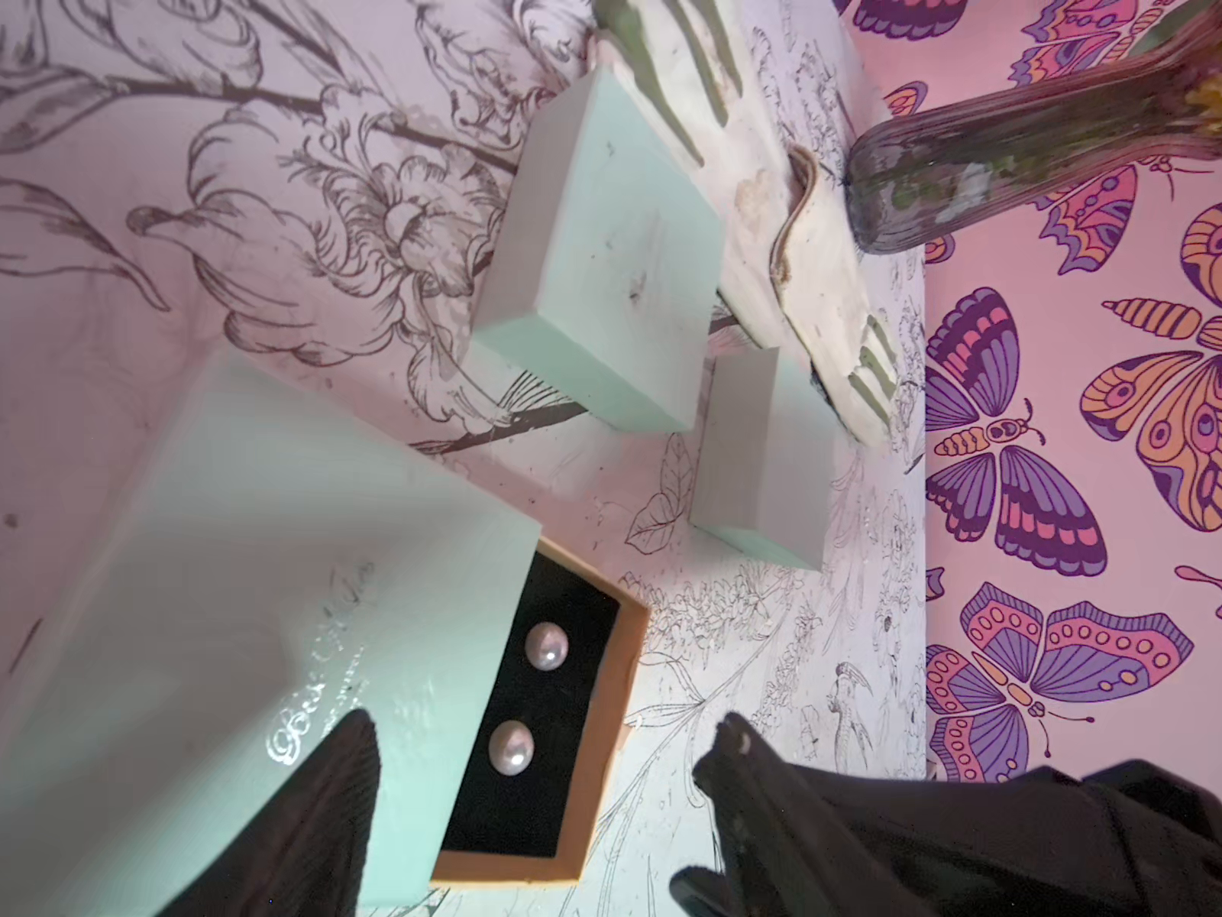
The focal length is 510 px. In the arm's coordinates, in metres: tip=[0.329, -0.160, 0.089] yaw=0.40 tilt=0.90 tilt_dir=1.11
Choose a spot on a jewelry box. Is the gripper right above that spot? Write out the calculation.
Jewelry box: pixel (219, 634)
Spot straight below the gripper: (428, 680)
Offset right in the image ≈ -0.044 m
Offset up in the image ≈ 0.019 m
Image right, in the arm's axes = (cos(yaw), sin(yaw)) = (cos(0.40), sin(0.40)) = (0.921, 0.389)
Image up, in the arm's axes = (-sin(yaw), cos(yaw)) = (-0.389, 0.921)
Move = offset right × image right + offset up × image up = -0.044 × (0.921, 0.389) + 0.019 × (-0.389, 0.921) = (-0.048, 0.000) m
Goal = tip + move = (0.329, -0.160) + (-0.048, 0.000) = (0.281, -0.160) m
Length of the move = √((-0.048)² + 0.000²) = 0.048 m
Lined up (within 0.02 m)? 0.048 ≥ 0.02, so no
